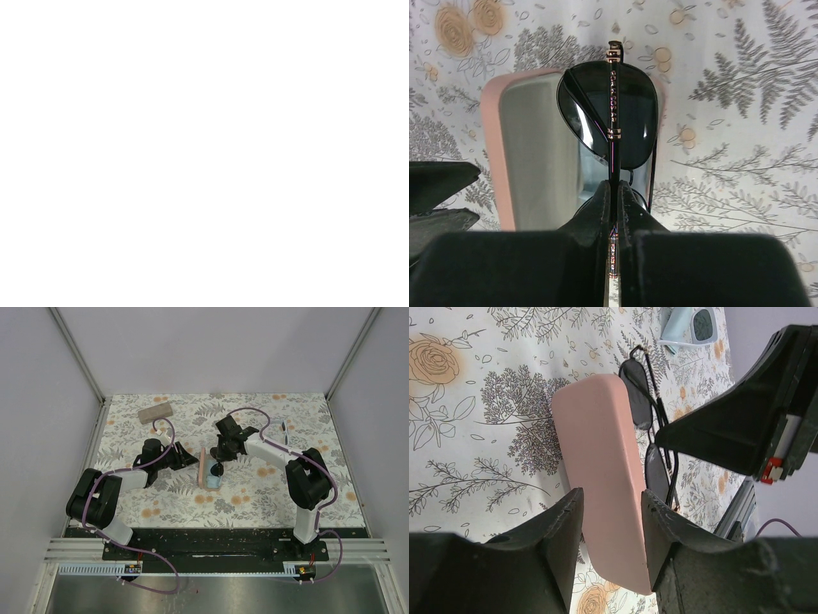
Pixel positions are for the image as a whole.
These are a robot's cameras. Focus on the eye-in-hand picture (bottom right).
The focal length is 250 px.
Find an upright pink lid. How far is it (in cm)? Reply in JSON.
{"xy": [601, 455], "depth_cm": 17.1}
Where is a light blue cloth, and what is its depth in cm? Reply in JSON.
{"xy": [677, 323], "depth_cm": 38.5}
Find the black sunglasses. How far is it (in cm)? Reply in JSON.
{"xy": [645, 416], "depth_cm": 21.2}
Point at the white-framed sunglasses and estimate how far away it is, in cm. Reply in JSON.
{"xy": [698, 323], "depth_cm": 44.6}
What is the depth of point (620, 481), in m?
0.166
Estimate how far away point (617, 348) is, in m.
0.289
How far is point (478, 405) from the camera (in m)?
0.170
